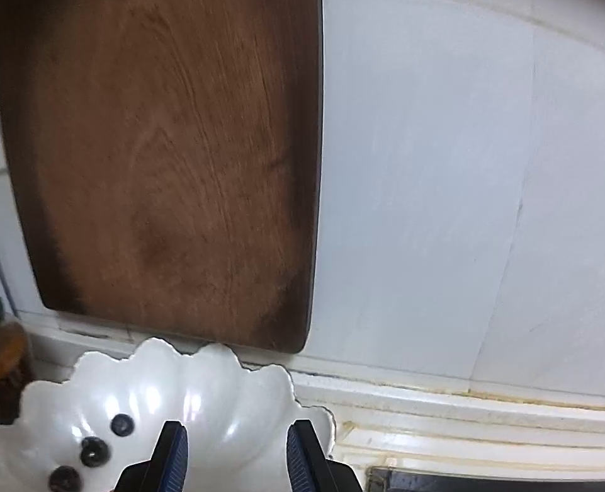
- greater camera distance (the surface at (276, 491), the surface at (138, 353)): surface at (138, 353)
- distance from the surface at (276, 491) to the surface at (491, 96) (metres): 0.323
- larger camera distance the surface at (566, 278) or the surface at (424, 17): surface at (566, 278)
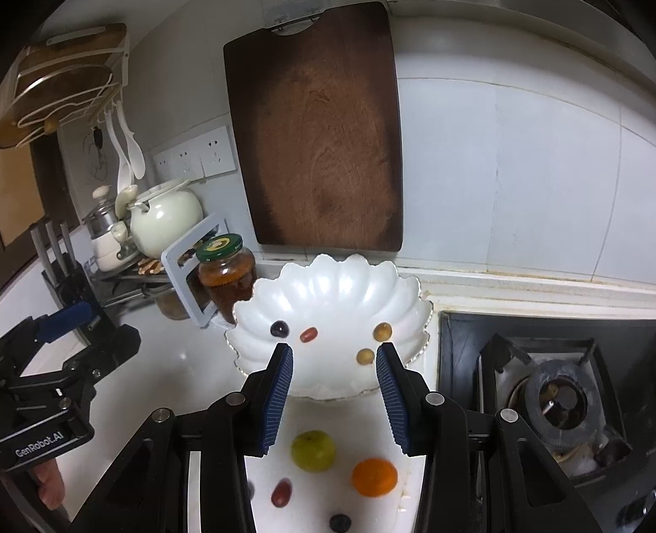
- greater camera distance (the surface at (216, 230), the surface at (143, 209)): surface at (216, 230)
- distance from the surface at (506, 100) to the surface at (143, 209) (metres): 0.602
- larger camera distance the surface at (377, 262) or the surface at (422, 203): surface at (377, 262)
